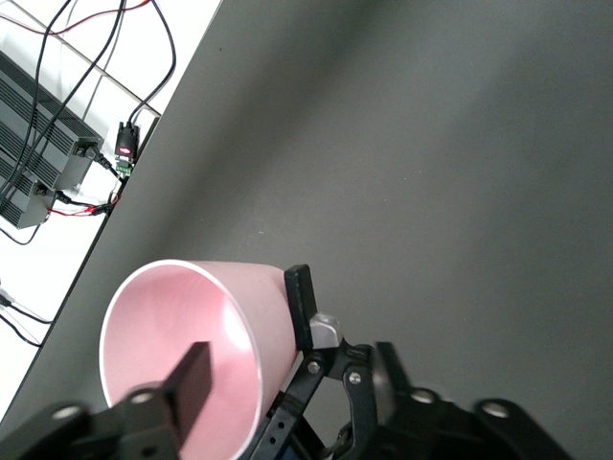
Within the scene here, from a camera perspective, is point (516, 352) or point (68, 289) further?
point (68, 289)

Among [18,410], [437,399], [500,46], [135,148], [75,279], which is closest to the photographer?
[437,399]

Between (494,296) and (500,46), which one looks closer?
(500,46)

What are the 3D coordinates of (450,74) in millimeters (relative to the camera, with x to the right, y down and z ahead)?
(191, -212, 497)

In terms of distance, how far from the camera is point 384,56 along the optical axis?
0.509 metres

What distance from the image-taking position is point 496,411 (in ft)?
0.330

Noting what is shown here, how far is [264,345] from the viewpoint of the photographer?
153 millimetres

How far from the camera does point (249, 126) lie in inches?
22.75

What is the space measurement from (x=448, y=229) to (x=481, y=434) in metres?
0.482

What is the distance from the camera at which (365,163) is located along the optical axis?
1.809ft

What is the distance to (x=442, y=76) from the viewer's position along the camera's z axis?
0.499 metres

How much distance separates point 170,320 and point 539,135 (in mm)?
510

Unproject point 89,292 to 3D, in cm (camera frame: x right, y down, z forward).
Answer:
(-43.9, 12.3, 73.4)

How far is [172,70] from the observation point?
23.18 inches

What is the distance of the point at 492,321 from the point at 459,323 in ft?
0.160

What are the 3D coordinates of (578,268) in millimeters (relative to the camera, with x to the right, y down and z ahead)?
(382, 53, 520)

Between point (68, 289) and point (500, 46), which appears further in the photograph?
point (68, 289)

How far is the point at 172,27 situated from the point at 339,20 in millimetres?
262

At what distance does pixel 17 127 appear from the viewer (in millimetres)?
610

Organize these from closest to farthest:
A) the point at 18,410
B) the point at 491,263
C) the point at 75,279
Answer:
the point at 491,263 → the point at 75,279 → the point at 18,410

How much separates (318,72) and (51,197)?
0.541 meters

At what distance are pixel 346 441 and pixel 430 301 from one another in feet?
1.398

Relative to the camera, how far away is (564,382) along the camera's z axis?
56.5 centimetres
